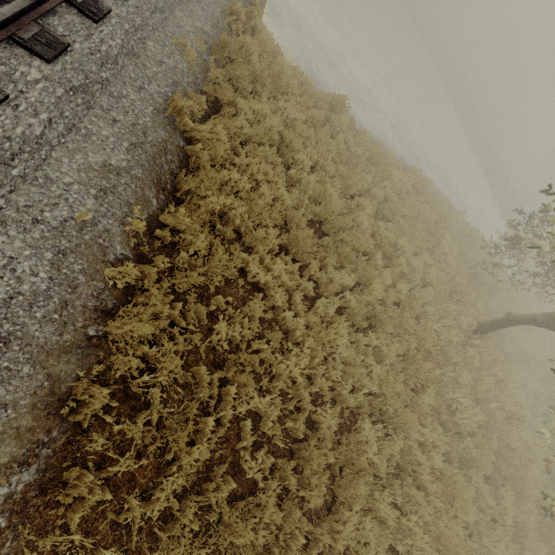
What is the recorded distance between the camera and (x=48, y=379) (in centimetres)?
268

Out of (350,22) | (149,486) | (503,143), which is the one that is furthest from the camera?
(503,143)

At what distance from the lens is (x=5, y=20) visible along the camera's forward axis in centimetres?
324

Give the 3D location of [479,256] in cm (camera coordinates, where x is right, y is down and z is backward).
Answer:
(1004, -105, -1376)

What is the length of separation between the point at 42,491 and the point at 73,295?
1.84 m

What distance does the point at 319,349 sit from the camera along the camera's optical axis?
5.13 meters

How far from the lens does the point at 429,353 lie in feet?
24.1

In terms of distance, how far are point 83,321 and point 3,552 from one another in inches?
76.5

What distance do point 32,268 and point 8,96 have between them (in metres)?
2.04

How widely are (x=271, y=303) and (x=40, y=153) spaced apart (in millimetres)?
3755

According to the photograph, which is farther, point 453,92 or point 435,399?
point 453,92

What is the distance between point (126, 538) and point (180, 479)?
757mm

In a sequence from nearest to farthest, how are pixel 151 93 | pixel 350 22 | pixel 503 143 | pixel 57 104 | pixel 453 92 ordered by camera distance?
pixel 57 104, pixel 151 93, pixel 350 22, pixel 453 92, pixel 503 143

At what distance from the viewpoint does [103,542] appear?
2779 mm

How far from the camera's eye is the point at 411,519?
456cm

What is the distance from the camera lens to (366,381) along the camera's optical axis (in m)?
5.42

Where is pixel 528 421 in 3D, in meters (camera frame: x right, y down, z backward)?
(9.02, 5.19, -9.97)

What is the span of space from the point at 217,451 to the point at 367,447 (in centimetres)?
245

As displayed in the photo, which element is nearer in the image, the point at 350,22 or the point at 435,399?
the point at 435,399

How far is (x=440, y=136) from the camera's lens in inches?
942

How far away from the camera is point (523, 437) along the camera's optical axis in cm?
891

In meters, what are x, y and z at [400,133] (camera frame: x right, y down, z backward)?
(6.95, -8.17, -15.71)

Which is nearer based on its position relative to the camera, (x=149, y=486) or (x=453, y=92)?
(x=149, y=486)
